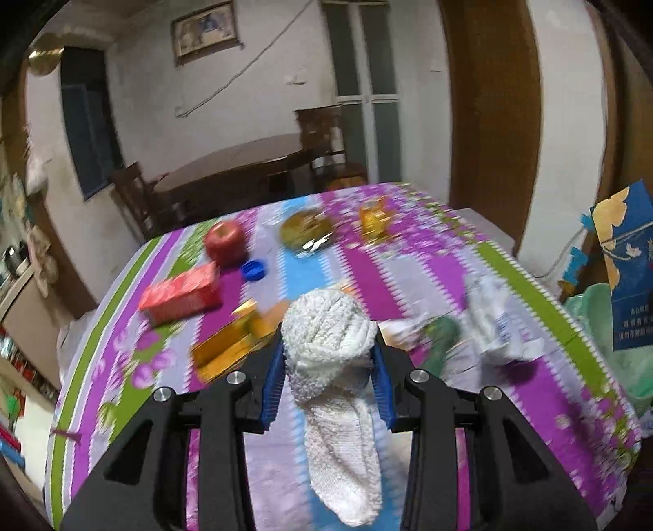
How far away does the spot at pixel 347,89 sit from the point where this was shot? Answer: 1.89 meters.
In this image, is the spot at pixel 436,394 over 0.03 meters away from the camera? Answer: Yes.
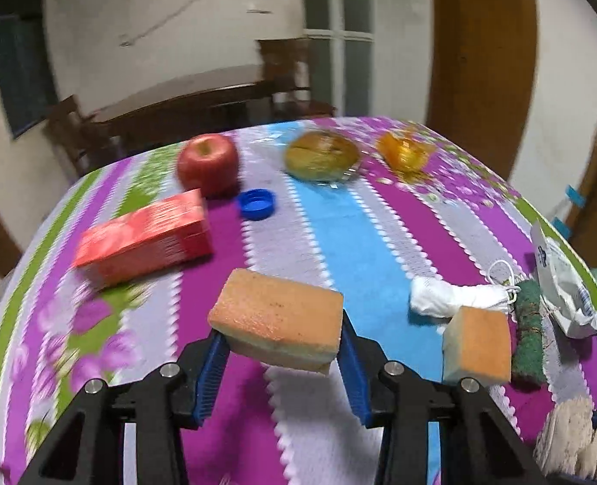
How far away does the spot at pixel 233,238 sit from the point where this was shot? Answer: 0.24 meters.
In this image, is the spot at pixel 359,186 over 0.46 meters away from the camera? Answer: No.
